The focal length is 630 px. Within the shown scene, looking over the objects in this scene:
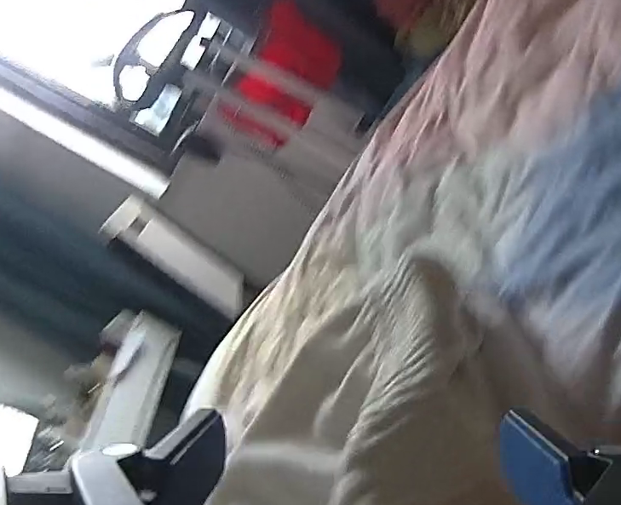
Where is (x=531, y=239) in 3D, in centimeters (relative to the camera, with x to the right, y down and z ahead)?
(12.8, -0.8, 35.5)

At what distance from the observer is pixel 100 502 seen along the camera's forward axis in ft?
0.258

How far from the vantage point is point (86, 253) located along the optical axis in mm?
2198

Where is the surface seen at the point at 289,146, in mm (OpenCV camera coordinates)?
(-48, -235, 1394)

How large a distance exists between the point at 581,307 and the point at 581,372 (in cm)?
3.7

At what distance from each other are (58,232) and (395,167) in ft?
6.138

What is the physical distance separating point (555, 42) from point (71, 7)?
5.981 feet

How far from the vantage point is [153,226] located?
144.4cm

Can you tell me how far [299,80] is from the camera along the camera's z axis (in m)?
1.347

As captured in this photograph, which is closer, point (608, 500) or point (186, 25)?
point (608, 500)

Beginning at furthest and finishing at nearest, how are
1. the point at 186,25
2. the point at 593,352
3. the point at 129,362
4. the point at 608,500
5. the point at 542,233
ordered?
the point at 129,362, the point at 186,25, the point at 542,233, the point at 593,352, the point at 608,500

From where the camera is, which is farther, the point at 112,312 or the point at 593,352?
the point at 112,312

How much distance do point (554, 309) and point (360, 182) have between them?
1.253ft

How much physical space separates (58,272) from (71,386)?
46.7 centimetres

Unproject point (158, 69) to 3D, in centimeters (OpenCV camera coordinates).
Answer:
(-29.6, -35.4, 117.2)

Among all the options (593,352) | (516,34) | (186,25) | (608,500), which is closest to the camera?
(608,500)

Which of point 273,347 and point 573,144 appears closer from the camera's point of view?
point 573,144

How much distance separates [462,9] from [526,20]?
2.465 feet

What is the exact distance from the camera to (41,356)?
238.2 cm

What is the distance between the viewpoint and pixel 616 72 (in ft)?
1.133

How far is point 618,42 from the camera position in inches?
14.05

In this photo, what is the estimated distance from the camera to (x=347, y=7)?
1.577m

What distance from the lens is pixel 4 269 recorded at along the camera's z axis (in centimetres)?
230.5
